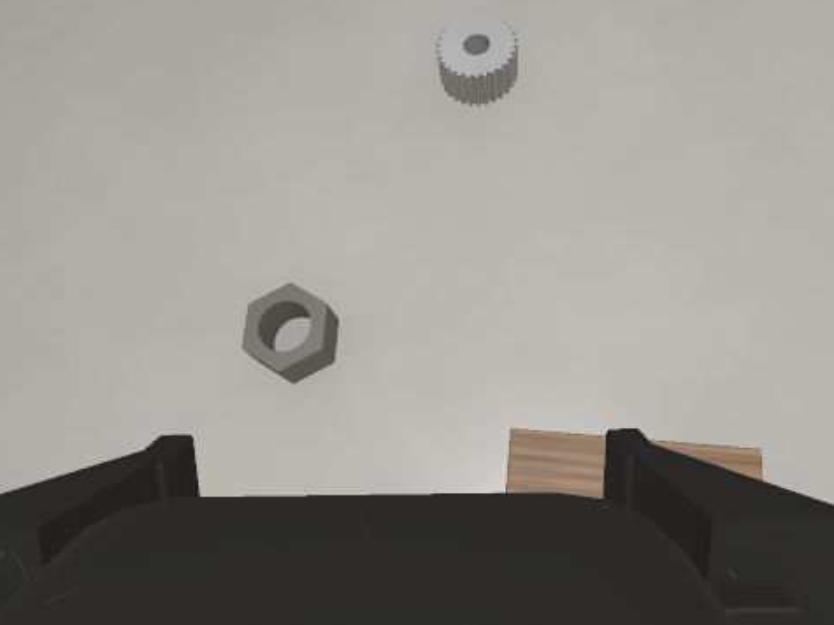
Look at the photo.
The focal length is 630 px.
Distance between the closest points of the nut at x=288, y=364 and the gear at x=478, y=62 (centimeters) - 9 cm
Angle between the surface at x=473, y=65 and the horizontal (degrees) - 1 deg
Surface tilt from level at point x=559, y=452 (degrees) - 0 deg
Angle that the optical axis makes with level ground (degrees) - 65 deg
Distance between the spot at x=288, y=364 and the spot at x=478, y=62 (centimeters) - 12 cm
